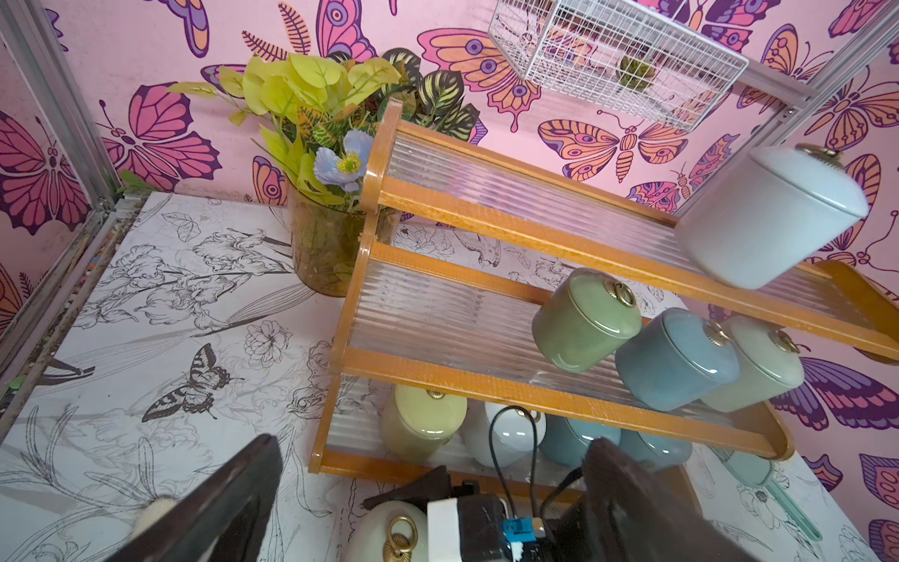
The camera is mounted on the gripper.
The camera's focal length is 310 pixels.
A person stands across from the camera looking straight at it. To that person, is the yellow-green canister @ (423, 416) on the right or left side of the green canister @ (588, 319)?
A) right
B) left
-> A
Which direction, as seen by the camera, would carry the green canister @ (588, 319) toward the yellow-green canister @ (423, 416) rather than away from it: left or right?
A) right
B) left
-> B
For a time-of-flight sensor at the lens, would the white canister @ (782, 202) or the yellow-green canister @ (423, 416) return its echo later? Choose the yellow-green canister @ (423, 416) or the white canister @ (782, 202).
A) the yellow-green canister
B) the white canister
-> A
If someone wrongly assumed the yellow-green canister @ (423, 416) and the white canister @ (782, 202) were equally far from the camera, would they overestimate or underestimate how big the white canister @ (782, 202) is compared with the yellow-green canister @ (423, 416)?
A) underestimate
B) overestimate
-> B
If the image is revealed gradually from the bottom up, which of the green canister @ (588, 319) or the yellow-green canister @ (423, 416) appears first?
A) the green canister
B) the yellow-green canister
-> B
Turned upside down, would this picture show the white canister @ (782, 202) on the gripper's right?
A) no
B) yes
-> A
